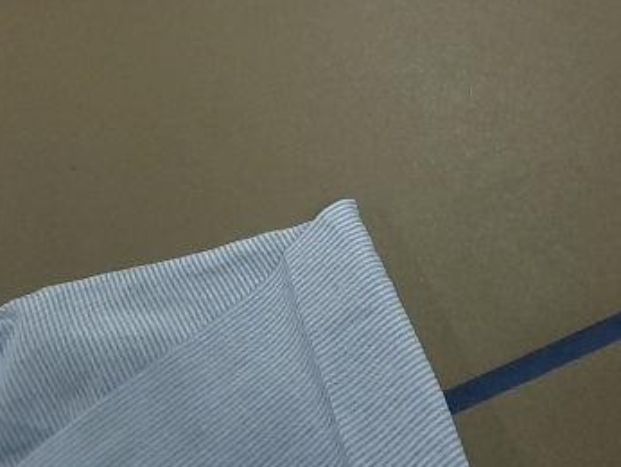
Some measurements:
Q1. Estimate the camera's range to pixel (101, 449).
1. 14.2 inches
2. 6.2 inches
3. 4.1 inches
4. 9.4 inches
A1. 1.

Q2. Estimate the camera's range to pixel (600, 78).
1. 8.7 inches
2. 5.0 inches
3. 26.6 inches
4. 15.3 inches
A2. 4.

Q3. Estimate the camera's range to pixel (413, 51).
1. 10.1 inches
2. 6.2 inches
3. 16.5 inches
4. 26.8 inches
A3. 3.

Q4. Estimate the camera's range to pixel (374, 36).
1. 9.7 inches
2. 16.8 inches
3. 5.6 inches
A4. 2.

